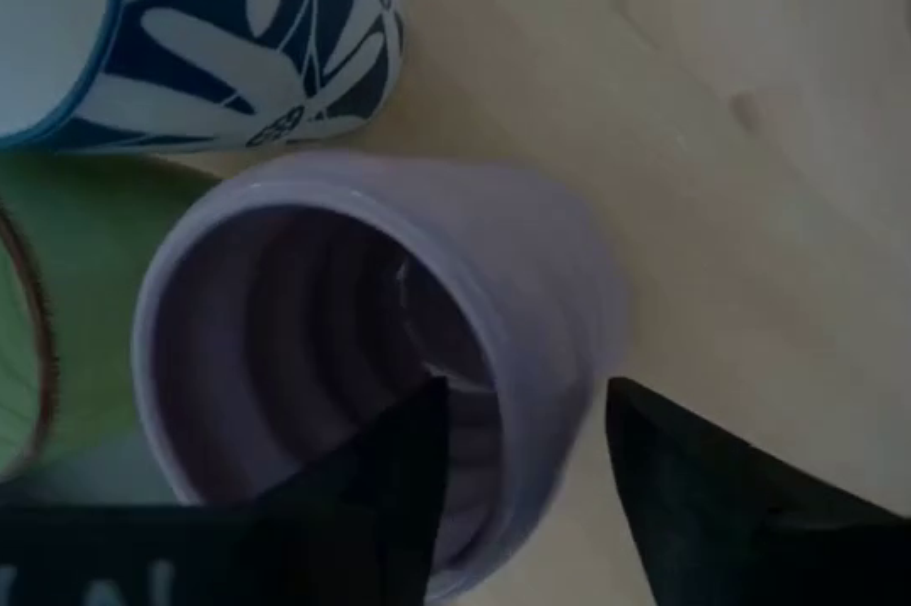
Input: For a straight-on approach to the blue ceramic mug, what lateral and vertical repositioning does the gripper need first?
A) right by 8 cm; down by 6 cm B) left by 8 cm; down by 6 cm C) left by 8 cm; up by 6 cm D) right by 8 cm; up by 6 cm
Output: C) left by 8 cm; up by 6 cm
